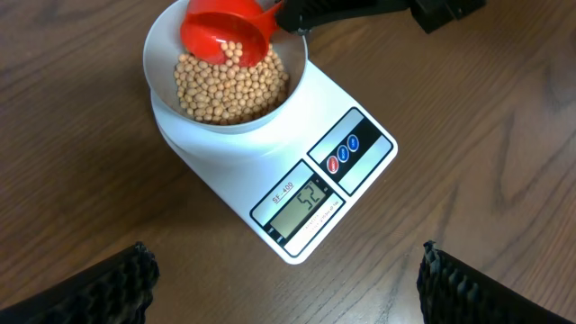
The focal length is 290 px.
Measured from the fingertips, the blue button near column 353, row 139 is 19.5 cm away.
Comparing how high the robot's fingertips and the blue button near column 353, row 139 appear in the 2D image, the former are lower.
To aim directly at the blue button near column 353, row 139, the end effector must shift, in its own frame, down.
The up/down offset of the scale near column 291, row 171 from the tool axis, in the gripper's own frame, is 4.9 cm down.
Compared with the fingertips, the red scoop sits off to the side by 4.9 cm to the left.
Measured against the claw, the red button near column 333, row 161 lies right.
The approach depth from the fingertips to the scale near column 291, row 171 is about 15.7 cm.
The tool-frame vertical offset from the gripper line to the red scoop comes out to 7.1 cm up.
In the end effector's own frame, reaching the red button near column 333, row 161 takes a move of 3.9 cm to the right, 4.5 cm down and 16.9 cm forward.
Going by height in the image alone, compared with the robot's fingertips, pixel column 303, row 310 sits lower.
